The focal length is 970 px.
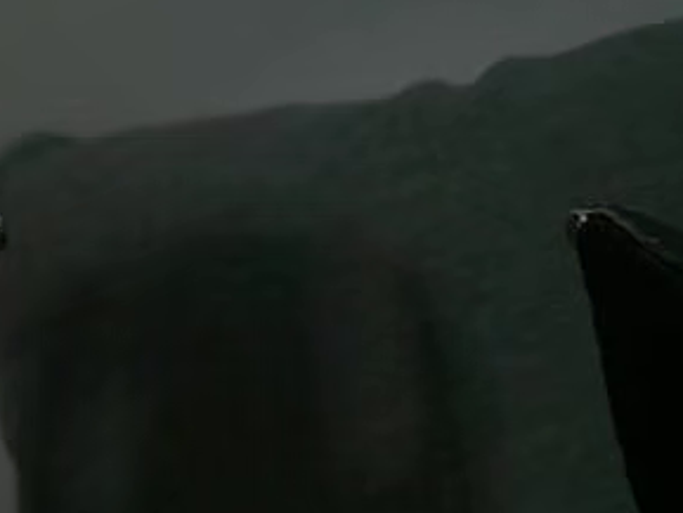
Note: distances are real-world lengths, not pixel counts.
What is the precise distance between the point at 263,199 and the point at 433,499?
95 mm

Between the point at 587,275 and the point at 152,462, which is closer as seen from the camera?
the point at 587,275

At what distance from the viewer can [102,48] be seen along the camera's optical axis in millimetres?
286

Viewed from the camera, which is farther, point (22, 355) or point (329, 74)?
point (329, 74)

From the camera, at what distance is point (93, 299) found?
0.27 m

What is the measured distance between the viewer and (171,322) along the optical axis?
10.38 inches

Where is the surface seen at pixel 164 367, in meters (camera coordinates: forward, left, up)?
(0.258, 0.047, -0.029)

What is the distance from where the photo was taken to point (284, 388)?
0.25 meters

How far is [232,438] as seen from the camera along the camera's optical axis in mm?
249

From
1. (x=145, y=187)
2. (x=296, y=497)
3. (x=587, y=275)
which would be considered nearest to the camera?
(x=587, y=275)

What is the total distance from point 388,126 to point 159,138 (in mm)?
72

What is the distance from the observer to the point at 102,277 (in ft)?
0.89

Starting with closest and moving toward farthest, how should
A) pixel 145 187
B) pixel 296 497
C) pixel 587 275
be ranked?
1. pixel 587 275
2. pixel 296 497
3. pixel 145 187

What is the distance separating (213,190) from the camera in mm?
285

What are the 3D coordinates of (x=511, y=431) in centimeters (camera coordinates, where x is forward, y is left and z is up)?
(24.9, -4.1, -4.2)

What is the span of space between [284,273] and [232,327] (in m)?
0.02

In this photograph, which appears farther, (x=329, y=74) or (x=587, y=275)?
(x=329, y=74)

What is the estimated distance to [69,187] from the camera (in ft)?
0.95

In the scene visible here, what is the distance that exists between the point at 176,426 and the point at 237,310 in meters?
0.04

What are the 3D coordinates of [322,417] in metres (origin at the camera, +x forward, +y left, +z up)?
(0.250, 0.005, -0.040)

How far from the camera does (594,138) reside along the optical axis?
29.4cm

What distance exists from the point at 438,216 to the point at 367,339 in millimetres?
43

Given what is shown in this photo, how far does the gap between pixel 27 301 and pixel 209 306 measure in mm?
55
